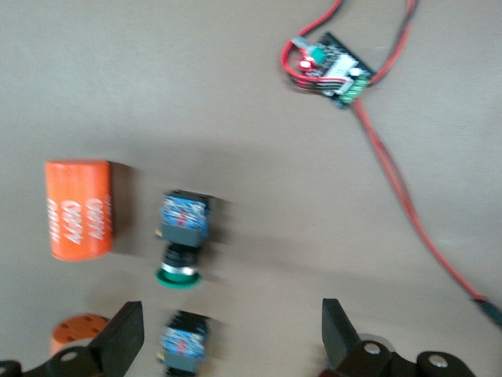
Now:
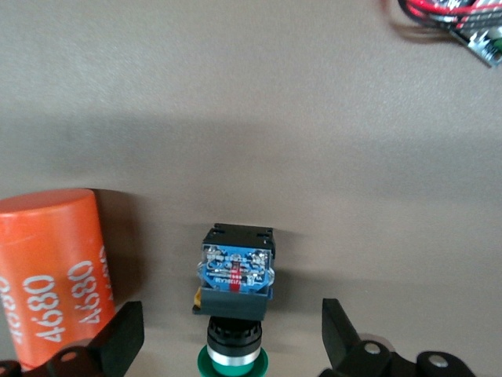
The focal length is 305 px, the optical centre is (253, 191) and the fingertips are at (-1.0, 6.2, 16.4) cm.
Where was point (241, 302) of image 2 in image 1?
[184, 234]
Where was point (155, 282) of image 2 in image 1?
[139, 224]
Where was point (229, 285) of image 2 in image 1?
[177, 222]
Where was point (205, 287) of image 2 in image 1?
[163, 221]
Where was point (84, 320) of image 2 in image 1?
[94, 235]
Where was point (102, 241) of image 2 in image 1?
[109, 192]
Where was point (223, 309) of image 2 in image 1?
[173, 237]
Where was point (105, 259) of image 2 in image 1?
[110, 204]
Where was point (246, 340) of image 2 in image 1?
[186, 259]
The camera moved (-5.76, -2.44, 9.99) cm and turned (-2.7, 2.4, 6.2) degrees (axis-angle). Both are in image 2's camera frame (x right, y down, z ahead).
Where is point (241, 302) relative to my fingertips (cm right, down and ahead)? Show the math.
Match in image 1: (184, 234)
Lens distortion: small
Corrected for the turn = (184, 234) rotated by (2.7, -2.4, -6.2) degrees = (175, 228)
Shift in y = 228 - 302 = -74 px
Pixels from centre = 228 - 191 = 37 px
Depth = (focal length * move down - pixels from centre * move ahead) / shift = (305 * (-2.44) - 37 * 9.99) / (-74) = (-744.2 - 369.63) / (-74) = -1113.83 / (-74) = 15.1 cm
Right of the camera = (x - centre x) * depth / focal length = (241 - 253) * 15.1 / 305 = -0.6 cm
Down from the camera = (y - centre y) * depth / focal length = (302 - 191) * 15.1 / 305 = 5.5 cm
From the fingertips = (right, down, depth) - fingertips = (-0.6, 5.5, 15.1) - (-1.0, 6.2, 16.4) = (0.4, -0.7, -1.3) cm
If I closed now, would that point be between the fingertips? yes
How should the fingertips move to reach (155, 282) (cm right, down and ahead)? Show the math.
Match in image 1: (139, 224)
Lens distortion: small
Corrected for the turn = (139, 224) rotated by (2.7, -2.4, -6.2) degrees = (128, 223)
Shift in y = 223 - 282 = -59 px
Pixels from centre = 223 - 191 = 32 px
Depth = (focal length * move down - pixels from centre * move ahead) / shift = (305 * (-2.44) - 32 * 9.99) / (-59) = (-744.2 - 319.68) / (-59) = -1063.88 / (-59) = 18.0 cm
Right of the camera = (x - centre x) * depth / focal length = (155 - 253) * 18.0 / 305 = -5.8 cm
Down from the camera = (y - centre y) * depth / focal length = (282 - 191) * 18.0 / 305 = 5.4 cm
From the fingertips = (right, down, depth) - fingertips = (-5.8, 5.4, 18.0) - (-1.0, 6.2, 16.4) = (-4.8, -0.8, 1.6) cm
If I closed now, would that point be between the fingertips? no
